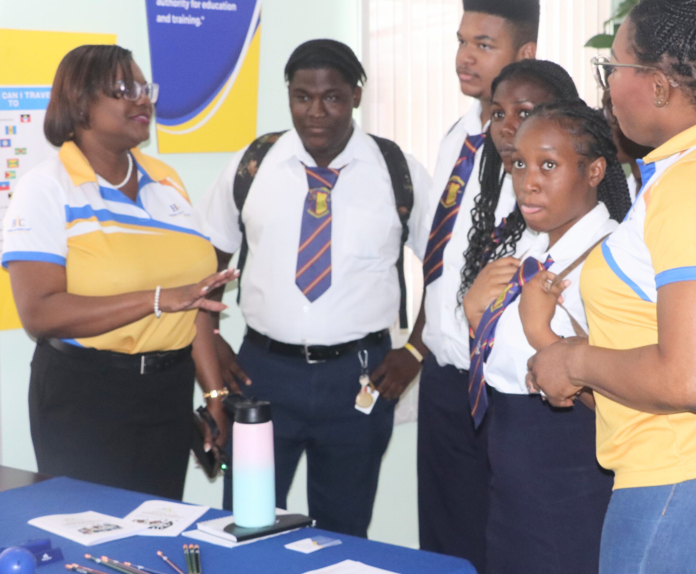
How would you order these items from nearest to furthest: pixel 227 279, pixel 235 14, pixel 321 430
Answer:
pixel 227 279, pixel 321 430, pixel 235 14

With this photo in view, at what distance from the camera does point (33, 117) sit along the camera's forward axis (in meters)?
3.07

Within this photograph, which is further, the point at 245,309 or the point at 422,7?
the point at 422,7

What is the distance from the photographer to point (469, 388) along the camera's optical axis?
2230 millimetres

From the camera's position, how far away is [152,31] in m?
3.34

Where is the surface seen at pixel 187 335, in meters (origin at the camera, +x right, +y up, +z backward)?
(-0.45, -0.13, -2.69)

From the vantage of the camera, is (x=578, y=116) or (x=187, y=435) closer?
(x=578, y=116)

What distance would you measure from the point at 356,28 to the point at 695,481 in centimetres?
287

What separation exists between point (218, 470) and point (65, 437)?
555 mm

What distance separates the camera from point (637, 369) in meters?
1.37

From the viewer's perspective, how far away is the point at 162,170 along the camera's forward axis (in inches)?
112

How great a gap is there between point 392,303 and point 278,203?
48cm

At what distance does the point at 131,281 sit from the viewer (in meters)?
2.59

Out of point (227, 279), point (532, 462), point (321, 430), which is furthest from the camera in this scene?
point (321, 430)

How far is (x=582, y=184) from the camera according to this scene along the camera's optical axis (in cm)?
194

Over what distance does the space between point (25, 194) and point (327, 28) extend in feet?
5.59

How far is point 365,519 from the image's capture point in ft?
10.00

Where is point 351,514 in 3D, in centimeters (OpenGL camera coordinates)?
(1, -71, -301)

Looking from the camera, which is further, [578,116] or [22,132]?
[22,132]

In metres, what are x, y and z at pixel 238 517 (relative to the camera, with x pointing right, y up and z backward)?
(-0.21, -0.44, -1.85)

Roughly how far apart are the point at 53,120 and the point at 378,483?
1886 millimetres

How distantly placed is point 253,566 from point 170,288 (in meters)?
1.04

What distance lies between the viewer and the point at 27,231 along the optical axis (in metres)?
2.50
